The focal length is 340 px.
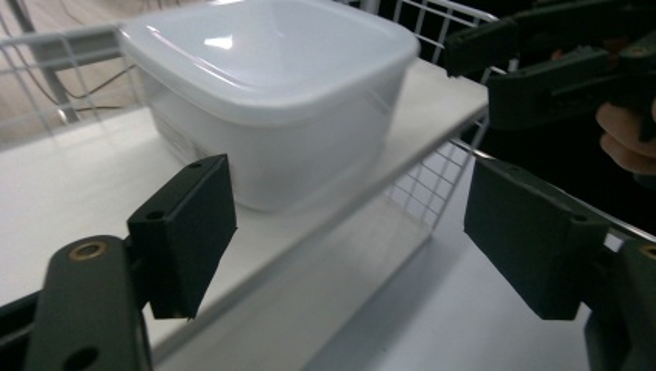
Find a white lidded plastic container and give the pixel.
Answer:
(269, 99)

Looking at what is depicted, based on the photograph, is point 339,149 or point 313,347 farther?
point 313,347

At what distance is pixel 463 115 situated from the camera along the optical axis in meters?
0.245

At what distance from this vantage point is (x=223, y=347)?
11.32 inches

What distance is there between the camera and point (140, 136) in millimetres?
201

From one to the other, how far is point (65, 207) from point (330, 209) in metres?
0.127

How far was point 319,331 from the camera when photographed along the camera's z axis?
30.6cm

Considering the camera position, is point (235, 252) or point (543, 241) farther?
point (235, 252)

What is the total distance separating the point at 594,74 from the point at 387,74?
0.081 metres

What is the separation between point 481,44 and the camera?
18.8 centimetres

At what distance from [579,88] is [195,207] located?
0.456 feet

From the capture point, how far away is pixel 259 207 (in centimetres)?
15.9

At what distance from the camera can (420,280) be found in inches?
14.68

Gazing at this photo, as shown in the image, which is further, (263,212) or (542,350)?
(542,350)

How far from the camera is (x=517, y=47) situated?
189 mm

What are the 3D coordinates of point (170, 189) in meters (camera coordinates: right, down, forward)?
(-0.038, 0.001, 0.081)

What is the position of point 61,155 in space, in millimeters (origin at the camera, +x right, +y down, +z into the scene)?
(-147, -16, 184)

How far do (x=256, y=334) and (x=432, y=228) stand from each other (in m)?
0.237
